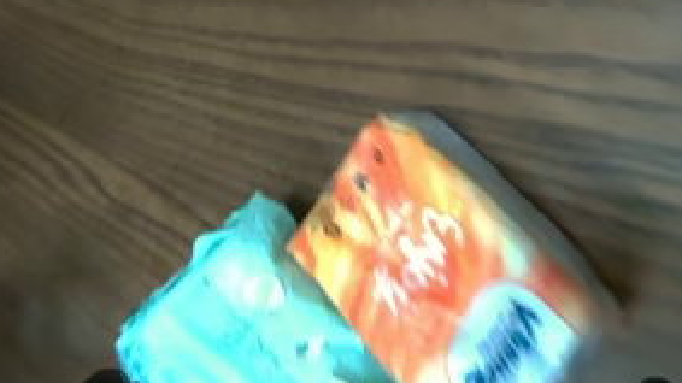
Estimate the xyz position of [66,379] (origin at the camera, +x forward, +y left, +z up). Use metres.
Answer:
(0.315, 0.104, -0.071)

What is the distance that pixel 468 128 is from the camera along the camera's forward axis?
0.685ft

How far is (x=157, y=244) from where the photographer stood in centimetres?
28.2

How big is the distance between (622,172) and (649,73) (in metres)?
0.03

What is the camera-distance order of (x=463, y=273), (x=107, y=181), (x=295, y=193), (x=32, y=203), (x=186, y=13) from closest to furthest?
(x=463, y=273)
(x=295, y=193)
(x=186, y=13)
(x=107, y=181)
(x=32, y=203)

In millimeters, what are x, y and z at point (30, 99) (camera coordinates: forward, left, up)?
(325, 125, 38)

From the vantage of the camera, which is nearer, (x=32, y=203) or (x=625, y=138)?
(x=625, y=138)

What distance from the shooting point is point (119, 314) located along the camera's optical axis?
0.970 feet

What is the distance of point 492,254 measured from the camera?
176 millimetres

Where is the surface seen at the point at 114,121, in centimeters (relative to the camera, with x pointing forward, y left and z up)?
(29.5, 8.3, 2.6)

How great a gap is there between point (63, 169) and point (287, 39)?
0.394ft

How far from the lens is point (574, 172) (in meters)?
0.19

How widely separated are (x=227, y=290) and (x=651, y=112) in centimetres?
11.9

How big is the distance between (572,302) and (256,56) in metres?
0.13

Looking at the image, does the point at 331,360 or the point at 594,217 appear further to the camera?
the point at 331,360

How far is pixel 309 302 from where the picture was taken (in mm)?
211

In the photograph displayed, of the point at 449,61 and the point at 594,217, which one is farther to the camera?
the point at 449,61

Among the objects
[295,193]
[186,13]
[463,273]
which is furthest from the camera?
[186,13]

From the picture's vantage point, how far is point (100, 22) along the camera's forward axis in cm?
29.8

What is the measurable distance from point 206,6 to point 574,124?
0.446 ft

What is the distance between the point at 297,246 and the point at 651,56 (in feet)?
0.34

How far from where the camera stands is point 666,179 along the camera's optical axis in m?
0.18

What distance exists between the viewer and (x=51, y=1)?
31.5cm
